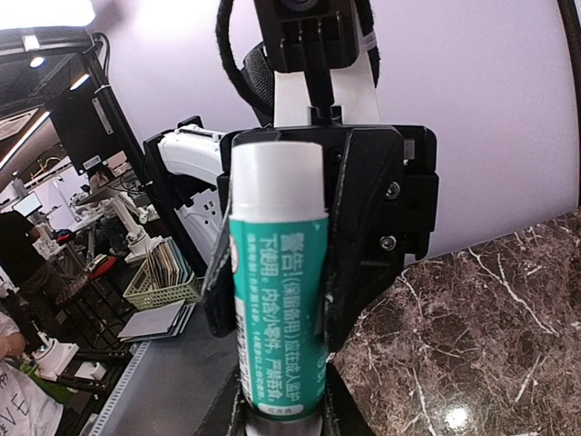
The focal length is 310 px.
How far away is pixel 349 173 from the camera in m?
0.09

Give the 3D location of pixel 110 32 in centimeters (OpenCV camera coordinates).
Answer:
(-38.1, -41.3, 53.3)

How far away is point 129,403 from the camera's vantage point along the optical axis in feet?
1.83

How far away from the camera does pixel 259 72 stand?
19.5cm

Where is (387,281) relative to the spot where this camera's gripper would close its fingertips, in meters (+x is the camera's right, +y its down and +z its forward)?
(0.041, -0.027, 0.022)

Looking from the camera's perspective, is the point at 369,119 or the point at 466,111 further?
the point at 466,111

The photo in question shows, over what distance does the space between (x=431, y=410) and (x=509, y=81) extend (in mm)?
604

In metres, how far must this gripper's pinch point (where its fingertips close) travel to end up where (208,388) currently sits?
0.55

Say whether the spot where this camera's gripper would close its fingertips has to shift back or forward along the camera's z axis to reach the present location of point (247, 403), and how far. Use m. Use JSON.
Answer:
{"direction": "back", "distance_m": 0.021}

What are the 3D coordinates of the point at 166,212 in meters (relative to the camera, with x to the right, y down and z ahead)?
(-0.276, -0.015, 0.709)

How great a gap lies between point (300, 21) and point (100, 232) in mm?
3741

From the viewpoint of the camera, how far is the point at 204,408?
0.50 m

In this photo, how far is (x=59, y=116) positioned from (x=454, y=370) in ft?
3.31

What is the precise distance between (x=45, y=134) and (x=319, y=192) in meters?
4.33

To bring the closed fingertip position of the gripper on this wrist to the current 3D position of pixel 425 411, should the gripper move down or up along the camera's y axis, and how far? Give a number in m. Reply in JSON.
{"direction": "down", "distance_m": 0.218}

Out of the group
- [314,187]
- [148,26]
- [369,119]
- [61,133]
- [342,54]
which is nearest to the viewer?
[314,187]

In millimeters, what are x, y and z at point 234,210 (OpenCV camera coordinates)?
(-11, -2, 70)

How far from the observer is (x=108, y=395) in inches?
23.55

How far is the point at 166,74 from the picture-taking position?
57.2cm

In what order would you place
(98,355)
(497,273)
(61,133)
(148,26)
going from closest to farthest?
(497,273), (148,26), (61,133), (98,355)

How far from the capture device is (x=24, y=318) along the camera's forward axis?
27.13 inches

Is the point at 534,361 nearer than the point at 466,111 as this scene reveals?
Yes

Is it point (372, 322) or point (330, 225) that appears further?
point (372, 322)

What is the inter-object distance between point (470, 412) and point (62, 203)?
3814mm

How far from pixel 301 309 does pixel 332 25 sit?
0.314ft

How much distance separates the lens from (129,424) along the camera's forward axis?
503 millimetres

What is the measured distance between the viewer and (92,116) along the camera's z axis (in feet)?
2.17
